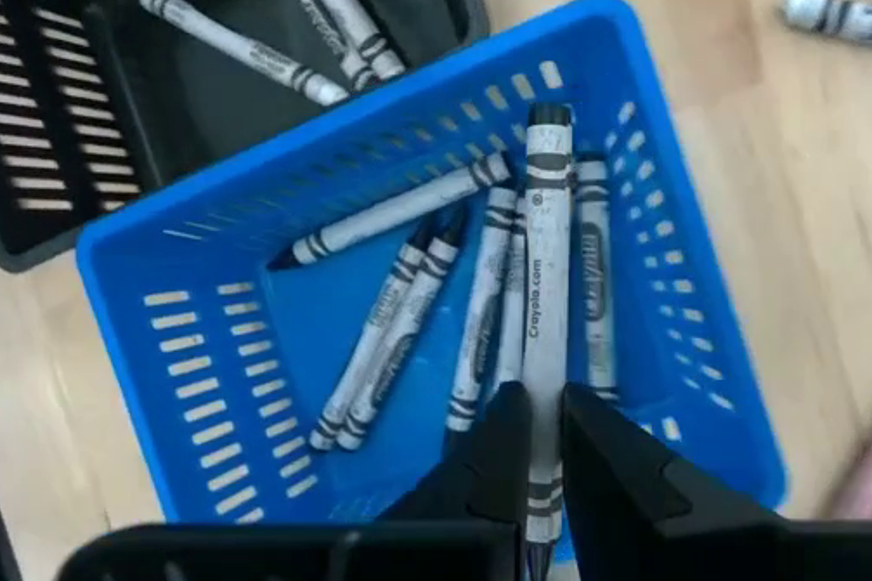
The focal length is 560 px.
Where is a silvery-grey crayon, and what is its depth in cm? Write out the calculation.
Location: (401, 276)
Edge pixels: (317, 448), (428, 218)
Size in pixels = √((428 − 317)² + (448 − 218)²) = 255 px
Real size ≈ 8.7 cm
Depth = focal length × real size ÷ size in pixels = 560 × 8.7 ÷ 255 = 19.1 cm
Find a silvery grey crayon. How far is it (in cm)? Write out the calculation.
Location: (408, 319)
Edge pixels: (344, 448), (464, 207)
Size in pixels = √((464 − 344)² + (448 − 207)²) = 269 px
Real size ≈ 9.0 cm
Depth = focal length × real size ÷ size in pixels = 560 × 9.0 ÷ 269 = 18.7 cm
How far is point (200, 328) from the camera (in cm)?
17.1
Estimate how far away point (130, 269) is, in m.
0.15
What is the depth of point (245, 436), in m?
0.17
